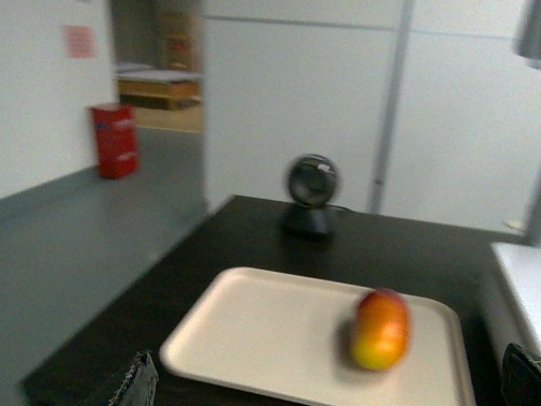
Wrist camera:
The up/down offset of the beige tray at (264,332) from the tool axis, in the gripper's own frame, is 24.9 cm down.
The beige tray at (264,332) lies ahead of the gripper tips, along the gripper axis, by 30.8 cm.
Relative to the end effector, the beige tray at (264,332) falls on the left.
